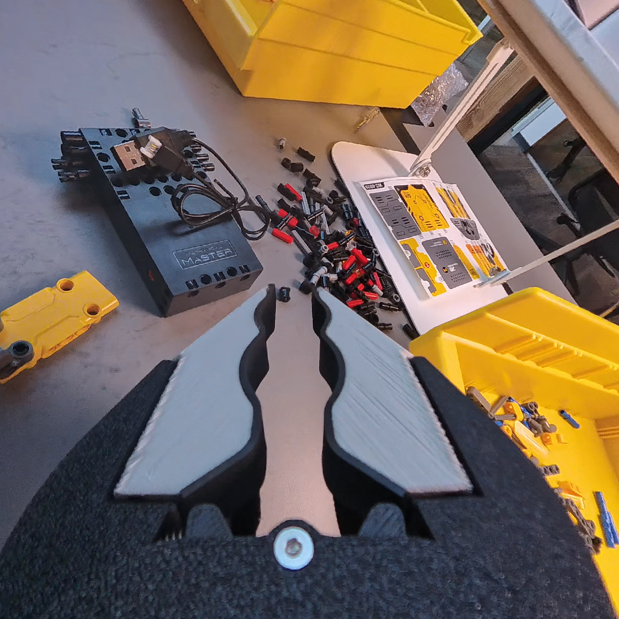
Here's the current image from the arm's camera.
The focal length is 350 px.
**Question:** By what amount is the spot at <138, 77> deeper than the spot at <79, 224> in centimetres? Use a full sentence.
**Answer:** Measured from the camera, the spot at <138, 77> sits behind the spot at <79, 224> by 7.0 cm.

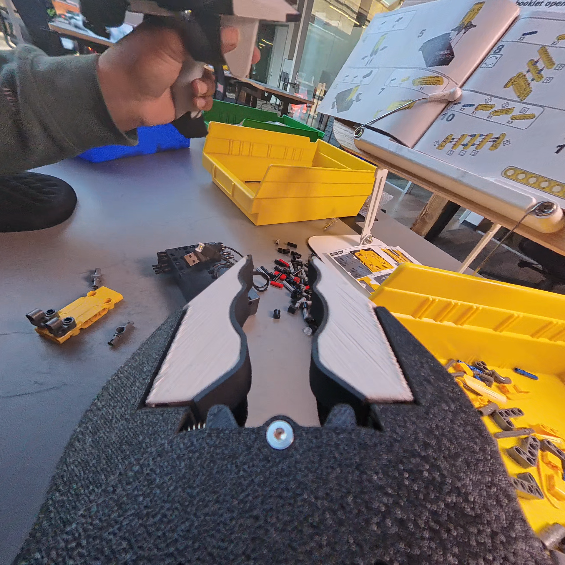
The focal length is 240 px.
**Question:** By what amount is the spot at <14, 6> deeper than the spot at <101, 360> in centimetres? Use a full sentence.
**Answer:** Measured from the camera, the spot at <14, 6> sits behind the spot at <101, 360> by 157.4 cm.

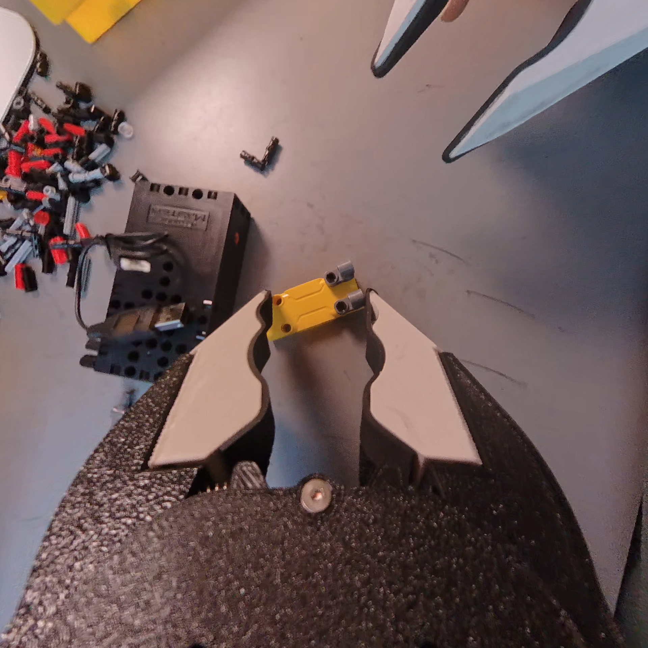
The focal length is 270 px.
**Question:** By what amount is the spot at <61, 178> deeper than the spot at <198, 439> in centimetres? Use a full sentence.
**Answer:** Measured from the camera, the spot at <61, 178> sits behind the spot at <198, 439> by 10.5 cm.

